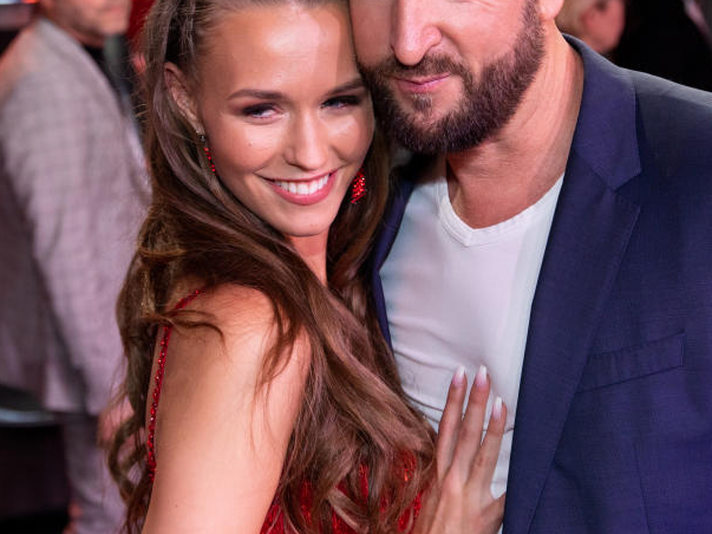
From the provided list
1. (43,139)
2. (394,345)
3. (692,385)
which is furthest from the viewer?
(43,139)

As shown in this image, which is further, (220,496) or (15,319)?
(15,319)

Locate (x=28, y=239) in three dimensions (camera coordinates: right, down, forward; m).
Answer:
(-0.71, -0.06, 3.18)

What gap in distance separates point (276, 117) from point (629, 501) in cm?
51

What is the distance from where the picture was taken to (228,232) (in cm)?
151

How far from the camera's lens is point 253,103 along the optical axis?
1462 millimetres

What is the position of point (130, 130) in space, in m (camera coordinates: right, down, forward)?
(-0.51, -0.31, 3.28)

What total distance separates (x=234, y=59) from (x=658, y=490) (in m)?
0.58

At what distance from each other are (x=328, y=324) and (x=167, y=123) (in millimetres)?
290

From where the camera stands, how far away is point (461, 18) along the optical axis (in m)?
1.34

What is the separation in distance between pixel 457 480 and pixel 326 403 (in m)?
0.15

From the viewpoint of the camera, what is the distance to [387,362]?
157 cm

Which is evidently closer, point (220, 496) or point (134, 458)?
point (220, 496)

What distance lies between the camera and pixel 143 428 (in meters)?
1.75

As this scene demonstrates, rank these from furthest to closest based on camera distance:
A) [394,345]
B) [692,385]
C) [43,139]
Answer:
1. [43,139]
2. [394,345]
3. [692,385]

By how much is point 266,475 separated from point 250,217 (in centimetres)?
30

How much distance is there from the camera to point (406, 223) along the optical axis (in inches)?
63.4

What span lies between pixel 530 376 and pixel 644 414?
116 millimetres

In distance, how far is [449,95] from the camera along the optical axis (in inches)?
53.5

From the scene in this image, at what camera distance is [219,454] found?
1348mm

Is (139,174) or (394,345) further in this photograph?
(139,174)

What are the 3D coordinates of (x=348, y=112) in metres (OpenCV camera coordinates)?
(-0.01, -0.16, 1.49)

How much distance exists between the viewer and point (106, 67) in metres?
3.38
